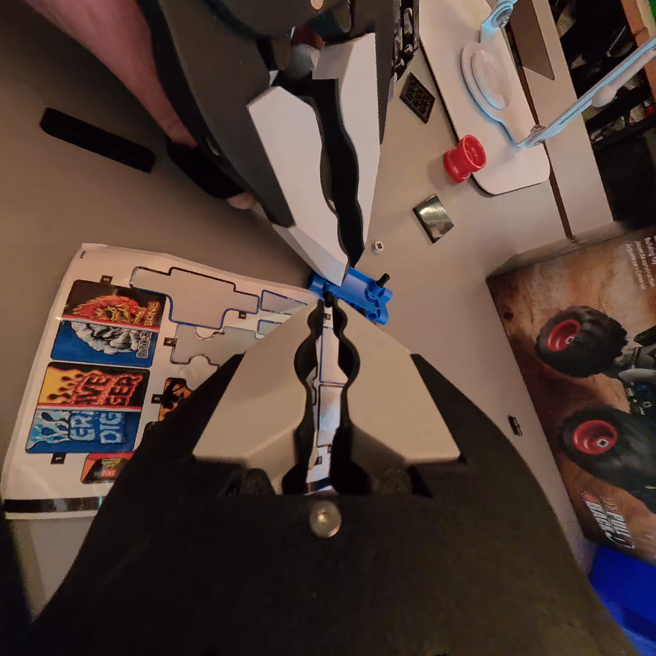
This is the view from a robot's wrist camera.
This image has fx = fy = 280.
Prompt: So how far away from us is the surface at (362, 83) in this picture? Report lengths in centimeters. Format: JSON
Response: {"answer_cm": 10.7}

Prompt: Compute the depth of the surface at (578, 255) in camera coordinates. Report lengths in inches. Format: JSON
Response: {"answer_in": 7.5}

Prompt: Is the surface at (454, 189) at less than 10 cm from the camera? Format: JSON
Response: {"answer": false}

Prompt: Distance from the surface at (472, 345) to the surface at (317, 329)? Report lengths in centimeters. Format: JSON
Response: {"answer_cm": 16.0}

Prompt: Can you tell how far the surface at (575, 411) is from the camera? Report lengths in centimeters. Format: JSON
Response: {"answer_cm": 22.5}

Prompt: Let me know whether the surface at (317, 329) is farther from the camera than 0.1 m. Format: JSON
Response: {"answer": true}

